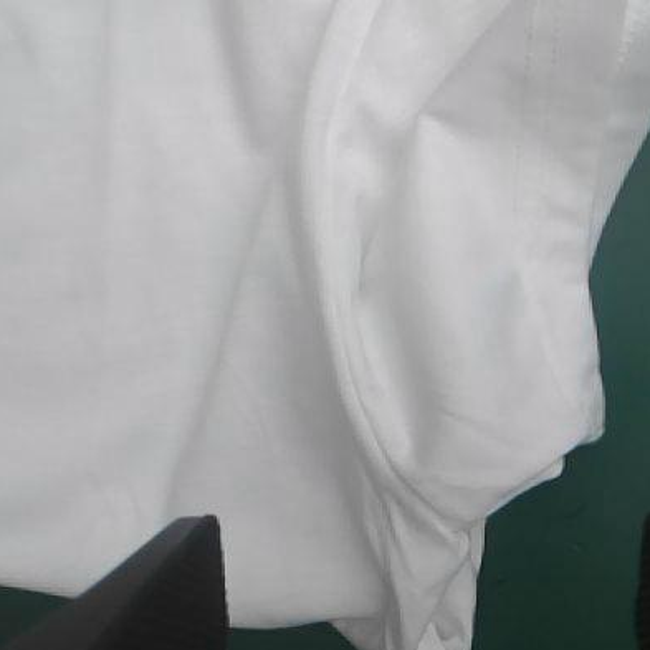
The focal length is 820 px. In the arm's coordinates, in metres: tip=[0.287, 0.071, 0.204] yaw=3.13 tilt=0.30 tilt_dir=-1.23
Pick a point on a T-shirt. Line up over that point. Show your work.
T-shirt: pixel (240, 260)
Spot straight below the gripper: (461, 441)
Error right in the picture ≈ -0.069 m
Error up in the picture ≈ 0.051 m
Picture right, in the arm's axes = (cos(yaw), sin(yaw)) = (cos(3.13), sin(3.13)) = (-1.000, 0.012)
Picture up, in the arm's axes = (-sin(yaw), cos(yaw)) = (-0.012, -1.000)
Move = error right × picture right + error up × picture up = -0.069 × (-1.000, 0.012) + 0.051 × (-0.012, -1.000) = (0.068, -0.052) m
Goal = tip + move = (0.287, 0.071) + (0.068, -0.052) = (0.355, 0.019) m
Length of the move = √(0.068² + (-0.052)²) = 0.086 m
Lined up before the move (within 0.02 m)? 0.086 ≥ 0.02, so no
